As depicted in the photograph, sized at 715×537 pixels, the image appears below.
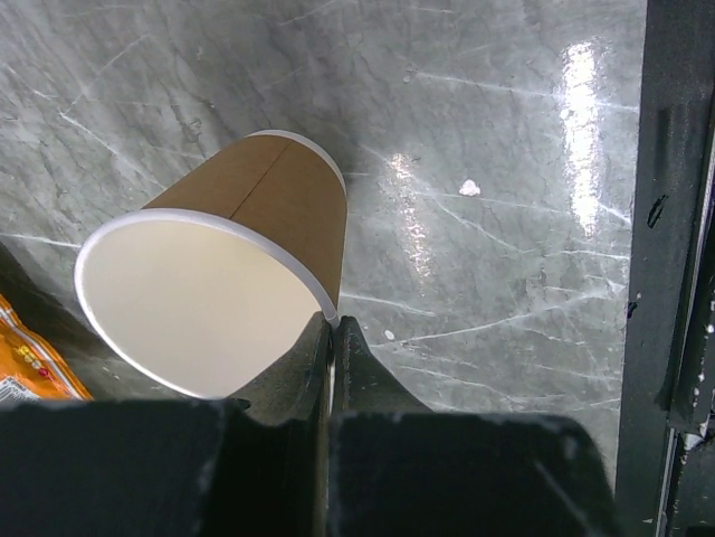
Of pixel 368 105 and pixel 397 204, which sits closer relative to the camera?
pixel 368 105

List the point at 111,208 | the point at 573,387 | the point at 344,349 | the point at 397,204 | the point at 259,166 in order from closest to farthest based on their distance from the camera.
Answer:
the point at 344,349
the point at 259,166
the point at 397,204
the point at 111,208
the point at 573,387

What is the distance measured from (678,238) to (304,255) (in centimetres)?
19.3

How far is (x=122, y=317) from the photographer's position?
15.3 cm

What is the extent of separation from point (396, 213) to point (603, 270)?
11.2cm

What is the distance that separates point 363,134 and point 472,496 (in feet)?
0.62

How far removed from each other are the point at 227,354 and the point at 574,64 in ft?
0.59

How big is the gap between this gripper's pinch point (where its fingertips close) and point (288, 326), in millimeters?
32

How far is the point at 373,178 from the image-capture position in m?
0.21

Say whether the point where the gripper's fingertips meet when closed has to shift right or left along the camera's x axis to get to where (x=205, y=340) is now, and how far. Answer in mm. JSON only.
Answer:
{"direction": "left", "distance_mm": 53}

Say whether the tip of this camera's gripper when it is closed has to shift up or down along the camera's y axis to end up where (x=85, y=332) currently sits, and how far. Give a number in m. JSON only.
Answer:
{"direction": "down", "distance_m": 0.028}

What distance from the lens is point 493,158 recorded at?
0.20m

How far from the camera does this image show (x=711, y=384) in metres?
0.26

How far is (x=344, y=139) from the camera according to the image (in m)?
0.21

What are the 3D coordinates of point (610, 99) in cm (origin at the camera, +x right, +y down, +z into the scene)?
(10.5, -7.1, 17.9)

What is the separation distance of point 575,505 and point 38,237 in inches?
12.87

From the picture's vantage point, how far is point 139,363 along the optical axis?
0.16 metres

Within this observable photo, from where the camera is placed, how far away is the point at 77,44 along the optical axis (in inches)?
7.85

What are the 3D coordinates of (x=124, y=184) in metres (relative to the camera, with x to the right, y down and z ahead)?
(-0.128, -0.048, 0.240)

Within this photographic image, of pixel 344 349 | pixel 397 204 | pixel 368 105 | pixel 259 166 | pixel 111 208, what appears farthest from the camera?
pixel 111 208

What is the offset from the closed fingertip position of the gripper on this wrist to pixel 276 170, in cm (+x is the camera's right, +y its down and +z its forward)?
(-2.3, -5.4, 0.8)

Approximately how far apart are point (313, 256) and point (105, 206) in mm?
181

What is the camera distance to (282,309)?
0.17 meters

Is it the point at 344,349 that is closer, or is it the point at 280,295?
the point at 344,349

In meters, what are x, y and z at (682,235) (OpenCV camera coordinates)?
(0.159, -0.017, 0.211)

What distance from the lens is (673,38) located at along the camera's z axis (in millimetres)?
165

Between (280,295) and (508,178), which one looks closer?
(280,295)
